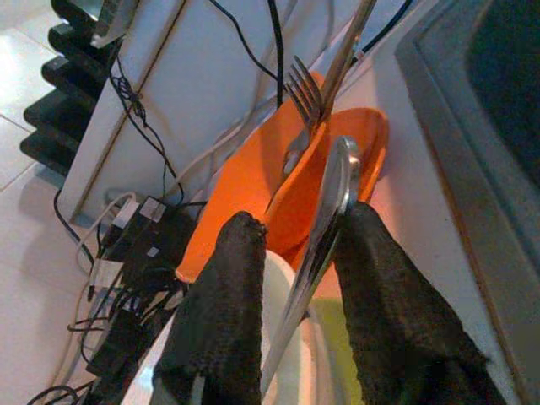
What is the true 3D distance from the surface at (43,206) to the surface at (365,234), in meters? 0.737
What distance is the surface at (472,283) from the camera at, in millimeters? 138
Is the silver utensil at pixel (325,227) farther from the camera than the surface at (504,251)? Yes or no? no
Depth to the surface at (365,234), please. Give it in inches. 3.1
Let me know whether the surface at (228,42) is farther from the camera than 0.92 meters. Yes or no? no
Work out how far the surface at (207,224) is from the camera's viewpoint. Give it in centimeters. 34.2
